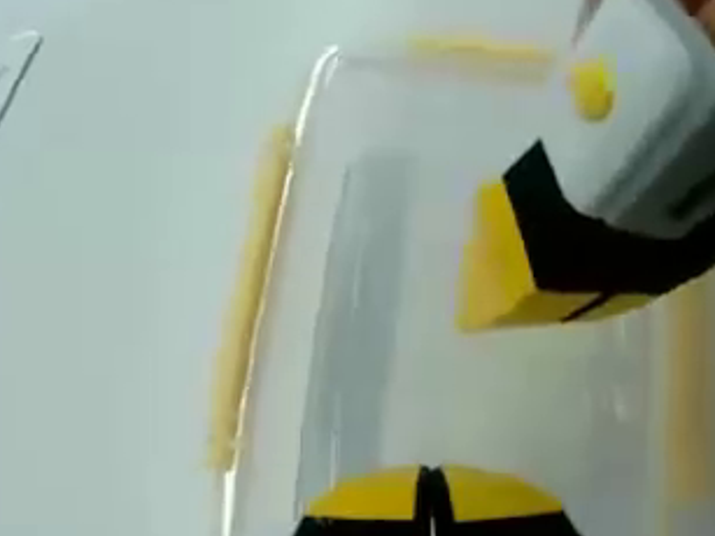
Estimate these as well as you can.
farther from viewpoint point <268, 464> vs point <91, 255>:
point <91, 255>
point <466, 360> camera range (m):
0.220
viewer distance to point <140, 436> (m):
0.228
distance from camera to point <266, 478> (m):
0.215
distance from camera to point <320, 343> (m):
0.232
